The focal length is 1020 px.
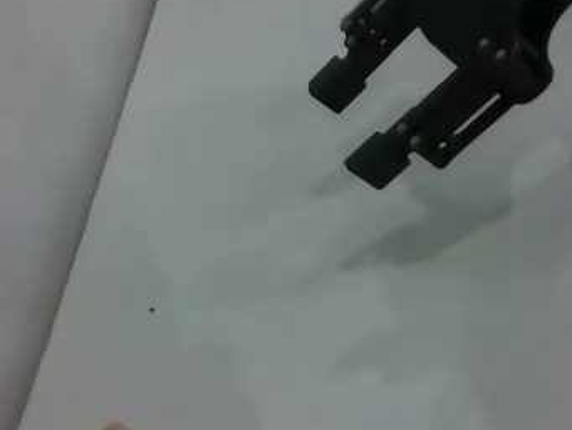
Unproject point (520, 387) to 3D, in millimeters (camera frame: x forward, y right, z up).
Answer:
(398, 92, -68)

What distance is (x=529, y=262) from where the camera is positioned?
0.431 metres

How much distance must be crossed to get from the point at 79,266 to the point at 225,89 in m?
0.129

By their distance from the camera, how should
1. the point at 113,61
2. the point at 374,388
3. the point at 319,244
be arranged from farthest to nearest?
the point at 113,61 → the point at 319,244 → the point at 374,388

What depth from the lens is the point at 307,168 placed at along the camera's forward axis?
51.6cm

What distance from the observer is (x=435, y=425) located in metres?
0.402

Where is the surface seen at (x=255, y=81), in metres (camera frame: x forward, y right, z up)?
(0.572, -0.017, 0.074)

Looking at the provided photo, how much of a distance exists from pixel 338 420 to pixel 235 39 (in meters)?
0.265

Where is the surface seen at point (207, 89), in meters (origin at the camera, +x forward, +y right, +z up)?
(0.584, -0.045, 0.071)

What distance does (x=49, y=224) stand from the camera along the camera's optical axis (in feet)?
1.779

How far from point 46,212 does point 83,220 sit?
30 mm

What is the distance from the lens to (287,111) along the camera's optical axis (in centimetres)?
54.7

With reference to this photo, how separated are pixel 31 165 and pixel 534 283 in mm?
266

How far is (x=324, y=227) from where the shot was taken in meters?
0.487

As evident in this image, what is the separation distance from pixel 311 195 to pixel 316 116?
5.3 cm

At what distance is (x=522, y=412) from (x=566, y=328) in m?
0.040

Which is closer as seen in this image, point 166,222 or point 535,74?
point 535,74

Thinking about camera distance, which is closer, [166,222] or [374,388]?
[374,388]

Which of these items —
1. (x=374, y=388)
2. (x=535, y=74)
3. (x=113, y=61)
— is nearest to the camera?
(x=535, y=74)

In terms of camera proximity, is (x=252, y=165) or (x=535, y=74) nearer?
(x=535, y=74)

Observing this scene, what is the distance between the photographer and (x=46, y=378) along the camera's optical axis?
49.9 cm

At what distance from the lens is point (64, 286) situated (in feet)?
1.784

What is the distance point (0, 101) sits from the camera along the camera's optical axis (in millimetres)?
520
